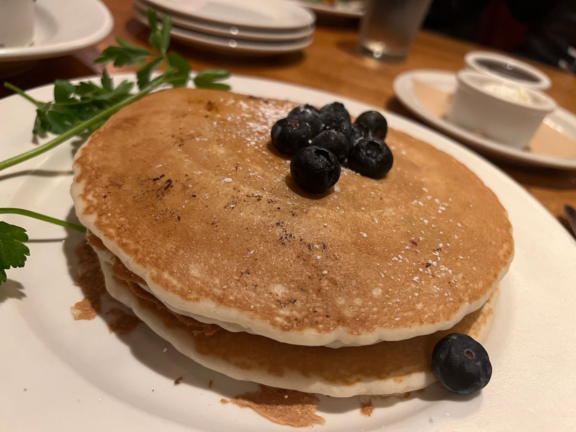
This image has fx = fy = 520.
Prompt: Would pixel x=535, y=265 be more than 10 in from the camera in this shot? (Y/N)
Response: N

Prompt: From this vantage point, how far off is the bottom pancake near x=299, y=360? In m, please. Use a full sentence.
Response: The bottom pancake near x=299, y=360 appears at a camera distance of 0.164 m.

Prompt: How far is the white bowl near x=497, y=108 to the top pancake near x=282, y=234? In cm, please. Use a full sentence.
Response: The estimated distance from the top pancake near x=282, y=234 to the white bowl near x=497, y=108 is 20.8 cm.

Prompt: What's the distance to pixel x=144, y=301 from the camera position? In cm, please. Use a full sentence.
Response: In camera coordinates, pixel x=144, y=301 has a depth of 16.8 cm.

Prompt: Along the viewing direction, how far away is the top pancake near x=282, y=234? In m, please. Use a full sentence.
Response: From where the picture was taken, the top pancake near x=282, y=234 is about 0.163 m away.

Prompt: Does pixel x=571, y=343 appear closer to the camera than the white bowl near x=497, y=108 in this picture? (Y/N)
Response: Y

